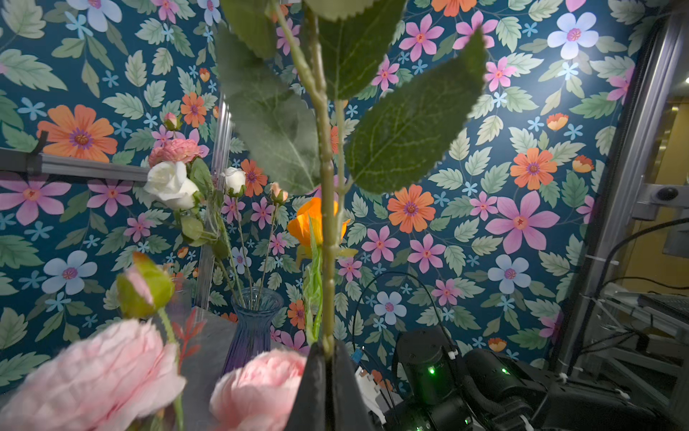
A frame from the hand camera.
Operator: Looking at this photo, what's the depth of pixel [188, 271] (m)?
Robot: 0.802 meters
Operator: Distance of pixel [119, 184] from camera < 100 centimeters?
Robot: Yes
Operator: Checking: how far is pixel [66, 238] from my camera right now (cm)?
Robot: 49.3 centimeters
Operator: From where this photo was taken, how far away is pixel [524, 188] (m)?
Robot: 0.559 meters
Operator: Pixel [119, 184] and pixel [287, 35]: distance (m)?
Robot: 0.687 meters
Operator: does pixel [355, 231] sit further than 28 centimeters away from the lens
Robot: Yes
